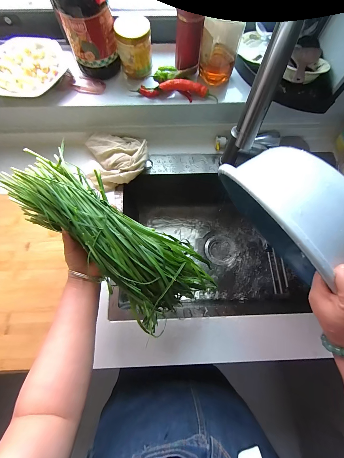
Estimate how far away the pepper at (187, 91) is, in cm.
53.8
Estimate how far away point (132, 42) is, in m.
0.490
